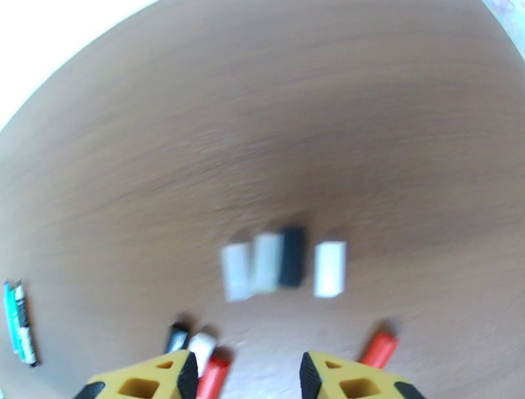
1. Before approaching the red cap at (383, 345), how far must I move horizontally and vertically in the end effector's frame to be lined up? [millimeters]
77 mm to the right; 50 mm down
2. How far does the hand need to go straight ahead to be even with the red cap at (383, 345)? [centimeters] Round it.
roughly 4 cm
